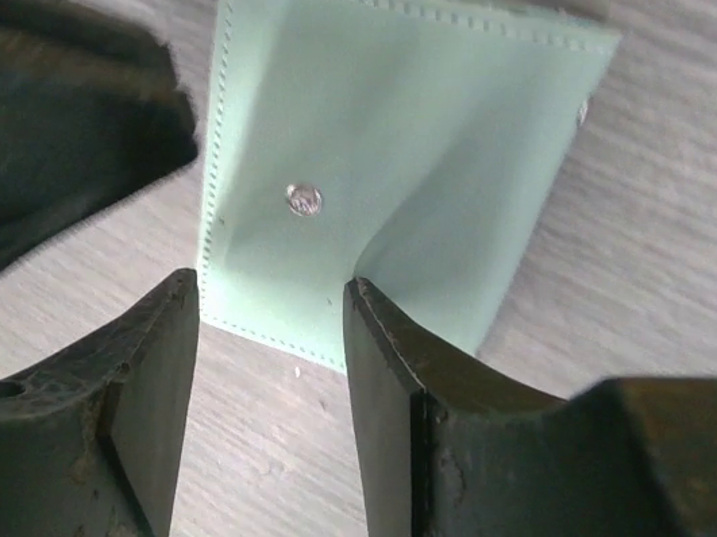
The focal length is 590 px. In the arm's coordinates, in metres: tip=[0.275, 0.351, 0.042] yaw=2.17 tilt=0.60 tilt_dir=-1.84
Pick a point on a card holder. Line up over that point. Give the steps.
Card holder: pixel (403, 88)
Spot straight below the gripper: (277, 274)
Gap right in the image ≈ 0.029 m
Gap up in the image ≈ 0.052 m
Image right, in the arm's axes = (cos(yaw), sin(yaw)) = (cos(2.17), sin(2.17)) = (-0.564, 0.826)
Image up, in the arm's axes = (-sin(yaw), cos(yaw)) = (-0.826, -0.564)
Move = gap right × image right + gap up × image up = 0.029 × (-0.564, 0.826) + 0.052 × (-0.826, -0.564) = (-0.059, -0.005) m
Goal = tip + move = (0.275, 0.351) + (-0.059, -0.005) = (0.216, 0.346) m
Distance to move = √((-0.059)² + (-0.005)²) = 0.059 m
Lined up before the move (within 0.02 m)? 0.059 ≥ 0.02, so no
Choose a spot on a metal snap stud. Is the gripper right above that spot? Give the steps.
Metal snap stud: pixel (304, 196)
Spot straight below the gripper: (277, 274)
Gap right in the image ≈ 0.008 m
Gap up in the image ≈ 0.024 m
Image right, in the arm's axes = (cos(yaw), sin(yaw)) = (cos(2.17), sin(2.17)) = (-0.564, 0.826)
Image up, in the arm's axes = (-sin(yaw), cos(yaw)) = (-0.826, -0.564)
Move = gap right × image right + gap up × image up = 0.008 × (-0.564, 0.826) + 0.024 × (-0.826, -0.564) = (-0.024, -0.007) m
Goal = tip + move = (0.275, 0.351) + (-0.024, -0.007) = (0.251, 0.344) m
Distance to move = √((-0.024)² + (-0.007)²) = 0.025 m
Lined up (within 0.02 m)? 0.025 ≥ 0.02, so no
